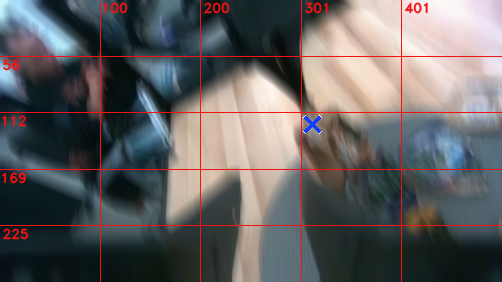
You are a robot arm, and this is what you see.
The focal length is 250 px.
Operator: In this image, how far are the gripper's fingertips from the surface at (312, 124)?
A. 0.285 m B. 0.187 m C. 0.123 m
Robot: B
